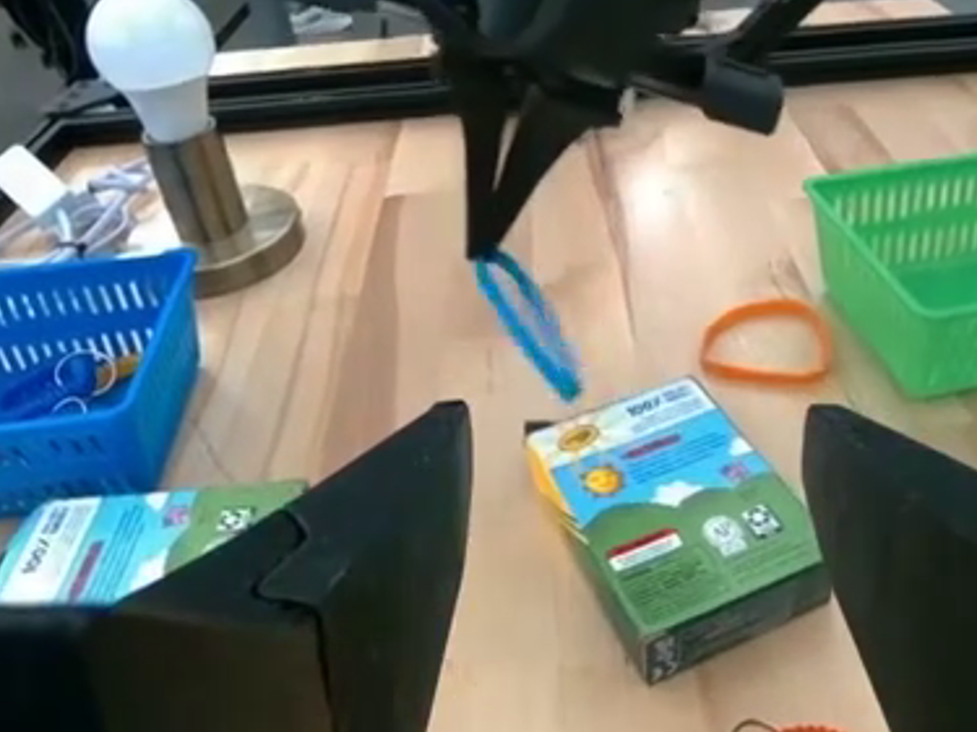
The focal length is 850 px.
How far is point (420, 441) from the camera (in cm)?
9.3
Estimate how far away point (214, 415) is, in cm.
38.0
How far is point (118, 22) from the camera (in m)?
0.40
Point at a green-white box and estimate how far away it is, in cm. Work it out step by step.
Position in the image: (678, 509)
Endpoints: (623, 399), (743, 639)
Apparent size = √((743 − 623)² + (639 − 399)²) = 268 px
Actual size ≈ 9.7 cm
Depth = focal length × actual size ÷ apparent size = 850 × 9.7 ÷ 268 = 30.8 cm
